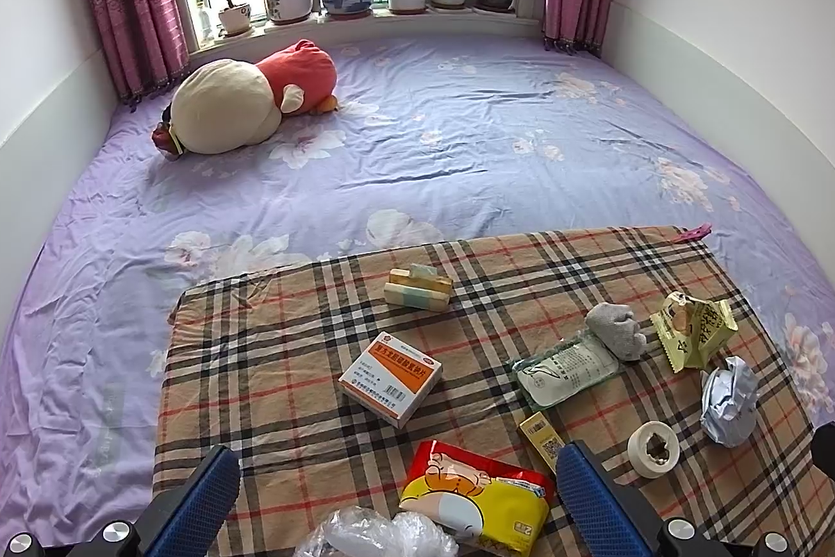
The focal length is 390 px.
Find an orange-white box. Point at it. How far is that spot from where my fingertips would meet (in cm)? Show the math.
Where the fingertips would meet: pixel (398, 438), depth ≈ 13.1 cm
Orange-white box: pixel (391, 375), depth ≈ 25.4 cm
Ahead = object depth − fingertip depth = 25.4 − 13.1 = 12.3 cm
Right of the fingertips ≈ -0.4 cm
Down from the fingertips ≈ -0.9 cm
Distance = √(ahead² + right² + down²) = √(12.3² + (-0.4)² + (-0.9)²) = 12.3 cm
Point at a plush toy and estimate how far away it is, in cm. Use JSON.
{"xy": [227, 106], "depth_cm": 78.9}
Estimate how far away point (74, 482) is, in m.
0.41
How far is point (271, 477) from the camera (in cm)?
23.1
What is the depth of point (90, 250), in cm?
68.7
